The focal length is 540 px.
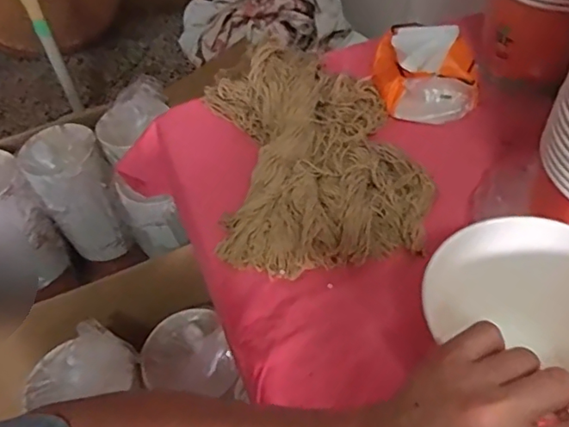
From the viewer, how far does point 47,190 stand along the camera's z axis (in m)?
1.15

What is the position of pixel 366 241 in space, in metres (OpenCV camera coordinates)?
(0.086, 0.029, 0.563)

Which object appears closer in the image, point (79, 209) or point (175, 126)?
point (175, 126)

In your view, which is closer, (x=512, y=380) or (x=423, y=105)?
(x=512, y=380)

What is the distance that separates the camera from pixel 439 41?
2.258 feet

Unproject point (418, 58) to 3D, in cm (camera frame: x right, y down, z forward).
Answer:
(17.2, -19.8, 69.2)

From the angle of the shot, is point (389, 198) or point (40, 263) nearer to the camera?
point (389, 198)

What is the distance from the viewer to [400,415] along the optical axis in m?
0.32

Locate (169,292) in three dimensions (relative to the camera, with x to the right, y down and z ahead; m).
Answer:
(-0.204, 0.140, 0.963)

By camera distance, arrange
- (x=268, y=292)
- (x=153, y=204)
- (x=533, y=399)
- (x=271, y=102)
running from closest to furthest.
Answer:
(x=533, y=399) → (x=268, y=292) → (x=271, y=102) → (x=153, y=204)

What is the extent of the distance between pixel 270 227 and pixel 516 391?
33.3cm

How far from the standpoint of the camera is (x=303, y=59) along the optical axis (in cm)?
76.5

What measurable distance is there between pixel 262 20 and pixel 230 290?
86.1 cm

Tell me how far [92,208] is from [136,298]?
38.3 cm

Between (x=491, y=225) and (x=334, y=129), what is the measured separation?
254 millimetres

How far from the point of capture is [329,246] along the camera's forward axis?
0.56 metres

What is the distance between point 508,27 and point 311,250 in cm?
38.1

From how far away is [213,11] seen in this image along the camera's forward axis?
132.0 cm

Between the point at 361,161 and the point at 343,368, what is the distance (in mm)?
220

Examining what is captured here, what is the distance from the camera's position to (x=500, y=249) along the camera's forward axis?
0.43 meters

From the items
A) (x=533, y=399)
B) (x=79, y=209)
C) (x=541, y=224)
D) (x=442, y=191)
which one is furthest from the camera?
(x=79, y=209)

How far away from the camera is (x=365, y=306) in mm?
545

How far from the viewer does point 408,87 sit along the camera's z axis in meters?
0.70
